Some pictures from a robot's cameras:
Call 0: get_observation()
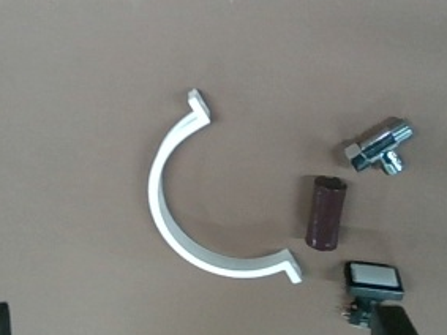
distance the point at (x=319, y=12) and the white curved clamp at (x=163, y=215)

I'd say 9.0 in.

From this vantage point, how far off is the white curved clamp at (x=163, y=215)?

Depth: 22.3 in.

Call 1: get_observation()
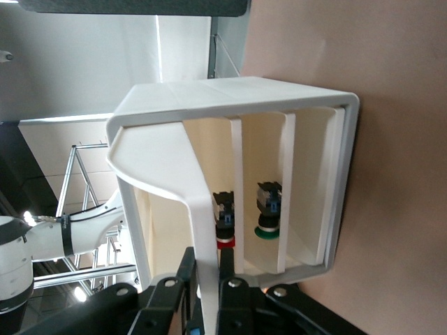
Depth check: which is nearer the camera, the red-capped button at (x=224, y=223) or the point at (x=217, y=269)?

The point at (x=217, y=269) sits closer.

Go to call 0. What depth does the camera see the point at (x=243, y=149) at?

Maybe 21.7 in.

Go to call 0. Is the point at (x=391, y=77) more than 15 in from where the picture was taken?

Yes

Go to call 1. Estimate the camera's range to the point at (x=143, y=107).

The point at (x=143, y=107) sits about 11.5 in away.

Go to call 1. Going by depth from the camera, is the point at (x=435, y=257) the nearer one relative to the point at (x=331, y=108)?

Yes

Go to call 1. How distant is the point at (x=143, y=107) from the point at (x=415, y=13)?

Best guess: 11.1 in.

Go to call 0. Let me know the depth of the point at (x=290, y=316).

Roughly 24.1 in.

